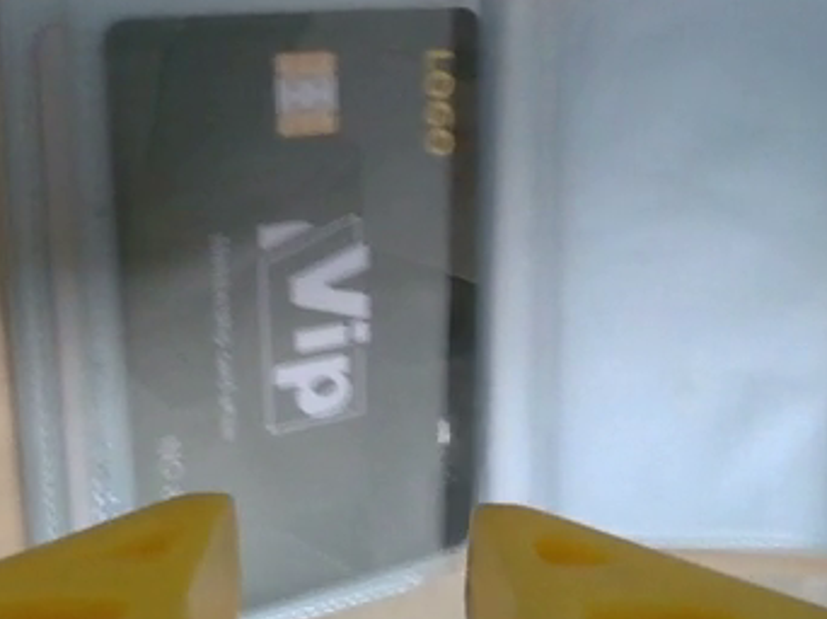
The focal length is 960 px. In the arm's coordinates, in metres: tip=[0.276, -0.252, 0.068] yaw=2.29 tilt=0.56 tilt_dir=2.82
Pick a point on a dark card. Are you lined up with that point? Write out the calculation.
Dark card: at (279, 313)
Going straight down, the gripper lands at: (200, 392)
Error right in the image ≈ 0.011 m
Error up in the image ≈ 0.010 m
Image right, in the arm's axes = (cos(yaw), sin(yaw)) = (cos(2.29), sin(2.29)) = (-0.659, 0.752)
Image up, in the arm's axes = (-sin(yaw), cos(yaw)) = (-0.752, -0.659)
Move = error right * image right + error up * image up = 0.011 * (-0.659, 0.752) + 0.010 * (-0.752, -0.659) = (-0.015, 0.002) m
Target = tip + move = (0.276, -0.252) + (-0.015, 0.002) = (0.261, -0.250) m
Length of the move = sqrt((-0.015)^2 + 0.002^2) = 0.015 m
Lined up (within 0.02 m)? 0.015 < 0.02, so yes
